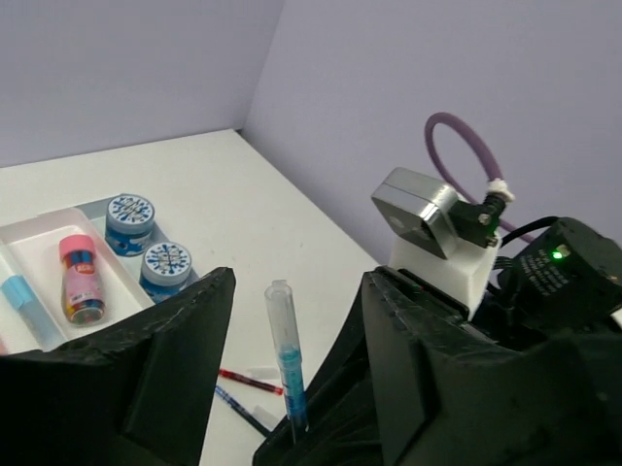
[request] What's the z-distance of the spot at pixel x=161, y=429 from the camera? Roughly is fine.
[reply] about 8 cm
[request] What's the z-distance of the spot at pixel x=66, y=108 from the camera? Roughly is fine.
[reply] about 60 cm
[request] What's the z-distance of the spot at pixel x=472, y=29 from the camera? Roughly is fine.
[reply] about 60 cm
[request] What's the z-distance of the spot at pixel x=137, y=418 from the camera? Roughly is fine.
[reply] about 7 cm
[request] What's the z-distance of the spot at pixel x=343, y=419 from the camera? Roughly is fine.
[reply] about 19 cm
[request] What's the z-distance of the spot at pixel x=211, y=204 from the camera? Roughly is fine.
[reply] about 72 cm
